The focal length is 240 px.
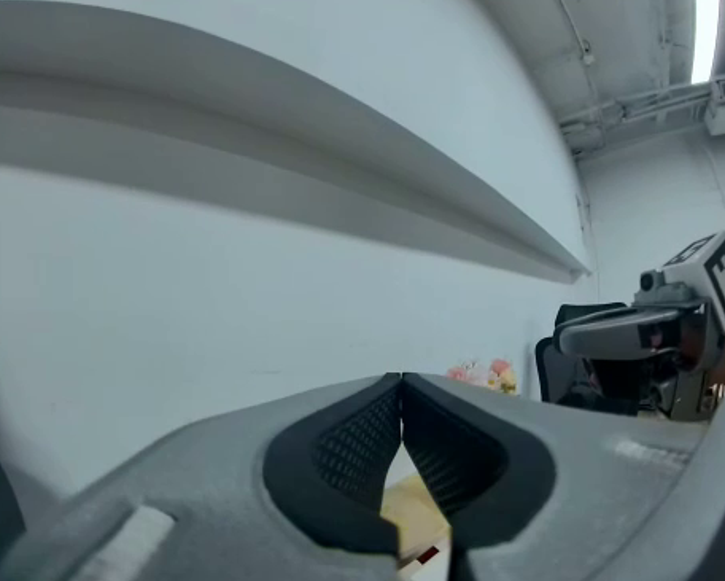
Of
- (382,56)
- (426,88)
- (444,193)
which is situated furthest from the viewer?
(444,193)

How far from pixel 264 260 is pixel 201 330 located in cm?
14.5

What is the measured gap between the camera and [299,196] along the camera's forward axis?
41.9 centimetres

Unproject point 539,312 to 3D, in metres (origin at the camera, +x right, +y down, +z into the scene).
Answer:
(0.965, 0.151, 1.108)

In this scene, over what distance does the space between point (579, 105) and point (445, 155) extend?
2.612 metres

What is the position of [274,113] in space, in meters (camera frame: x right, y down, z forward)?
(-0.155, -0.279, 0.326)

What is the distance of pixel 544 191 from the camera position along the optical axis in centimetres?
83.0

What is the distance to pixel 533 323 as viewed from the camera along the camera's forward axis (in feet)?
3.413

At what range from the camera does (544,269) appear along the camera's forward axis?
1202mm

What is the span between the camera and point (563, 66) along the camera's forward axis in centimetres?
101.3

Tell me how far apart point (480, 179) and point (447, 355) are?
0.475m

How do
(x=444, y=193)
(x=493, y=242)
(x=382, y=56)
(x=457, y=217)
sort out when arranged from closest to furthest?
1. (x=382, y=56)
2. (x=444, y=193)
3. (x=457, y=217)
4. (x=493, y=242)

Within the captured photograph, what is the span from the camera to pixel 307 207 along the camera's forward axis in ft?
1.406

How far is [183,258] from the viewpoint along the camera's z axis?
0.324 meters

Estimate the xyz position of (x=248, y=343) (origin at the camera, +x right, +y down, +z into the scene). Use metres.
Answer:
(-0.180, 0.085, 0.376)

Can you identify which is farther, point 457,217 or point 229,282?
point 457,217

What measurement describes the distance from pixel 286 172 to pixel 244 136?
0.100 metres

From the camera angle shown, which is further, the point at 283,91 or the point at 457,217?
the point at 457,217

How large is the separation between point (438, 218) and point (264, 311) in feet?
1.639

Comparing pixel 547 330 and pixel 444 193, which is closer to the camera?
pixel 444 193

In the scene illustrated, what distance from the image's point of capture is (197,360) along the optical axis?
0.334 meters

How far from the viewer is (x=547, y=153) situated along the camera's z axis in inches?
39.41

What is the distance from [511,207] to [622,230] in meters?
2.698
